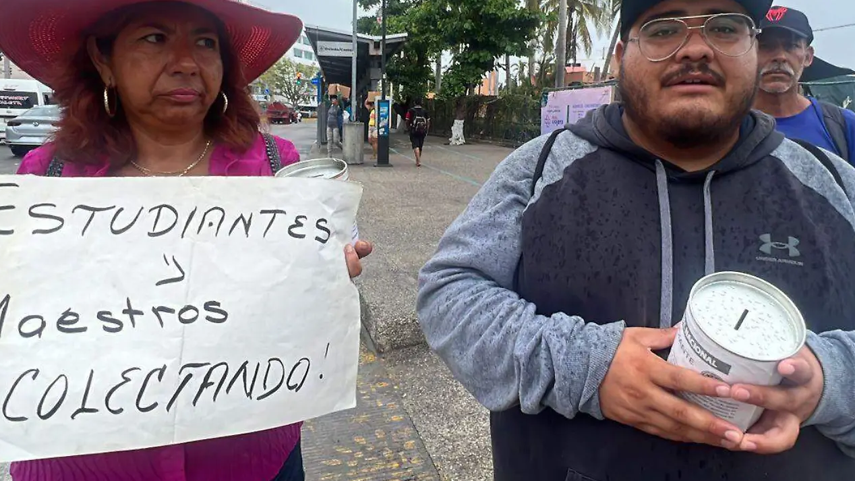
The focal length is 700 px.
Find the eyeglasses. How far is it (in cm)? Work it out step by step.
Pixel: (712, 30)
Edge pixels: (631, 38), (760, 31)
Size in pixels = √((760 - 631)² + (38 - 31)²) = 129 px
Real size ≈ 16.4 cm
Depth = focal length · real size / size in pixels = 700 · 16.4 / 129 = 89.0 cm
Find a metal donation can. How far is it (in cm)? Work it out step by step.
Pixel: (736, 338)
Edge pixels: (719, 417), (750, 275)
Size in pixels = √((750 - 719)² + (417 - 275)²) = 145 px
Real size ≈ 13.7 cm
Depth = focal length · real size / size in pixels = 700 · 13.7 / 145 = 66.1 cm
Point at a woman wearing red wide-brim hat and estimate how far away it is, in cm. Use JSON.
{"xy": [141, 121], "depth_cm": 95.9}
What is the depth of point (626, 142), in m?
0.873
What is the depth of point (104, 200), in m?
0.789
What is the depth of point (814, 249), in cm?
79.8
